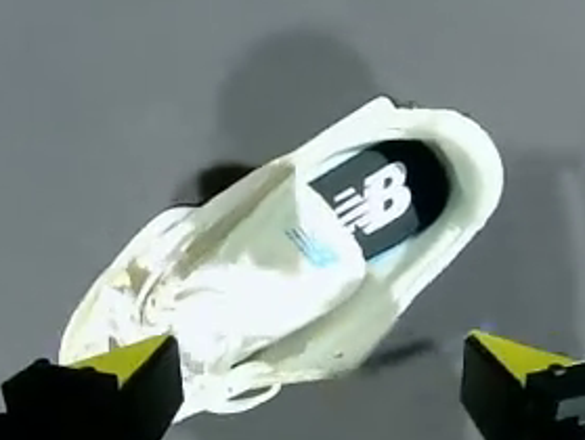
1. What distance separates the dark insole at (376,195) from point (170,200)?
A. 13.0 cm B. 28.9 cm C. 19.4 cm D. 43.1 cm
A
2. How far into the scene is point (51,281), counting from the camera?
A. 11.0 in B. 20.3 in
A
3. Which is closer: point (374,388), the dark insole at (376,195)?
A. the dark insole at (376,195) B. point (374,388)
A
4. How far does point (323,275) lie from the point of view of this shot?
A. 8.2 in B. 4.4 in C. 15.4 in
A
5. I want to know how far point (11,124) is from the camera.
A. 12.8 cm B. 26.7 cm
B
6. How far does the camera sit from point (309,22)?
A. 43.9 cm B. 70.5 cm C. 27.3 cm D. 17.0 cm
C
